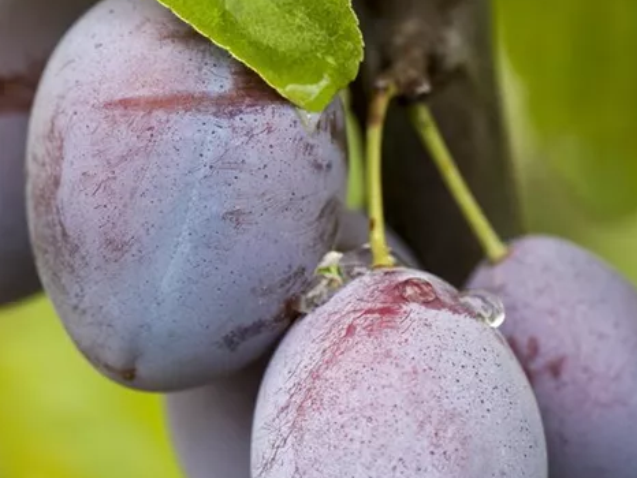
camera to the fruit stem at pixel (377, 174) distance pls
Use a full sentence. The range from the camera to the fruit stem at pixel (377, 174) is 251 mm.
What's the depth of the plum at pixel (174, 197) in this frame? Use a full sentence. The distance from the camera to the plum at pixel (174, 197) comes out to 240 mm.
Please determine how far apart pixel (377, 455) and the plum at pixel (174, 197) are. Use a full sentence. The actual distance between pixel (377, 455) and the plum at pixel (174, 197) is close to 37 mm.
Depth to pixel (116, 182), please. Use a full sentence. Pixel (116, 182) appears at a camera distance of 241 mm.
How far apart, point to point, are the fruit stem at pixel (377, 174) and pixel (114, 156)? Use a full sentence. A string stretched from the fruit stem at pixel (377, 174) to pixel (114, 156) would measure 30 mm.
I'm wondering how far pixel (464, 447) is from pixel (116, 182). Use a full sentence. The straight-line distance between pixel (116, 182) and pixel (464, 447) is 48 mm.
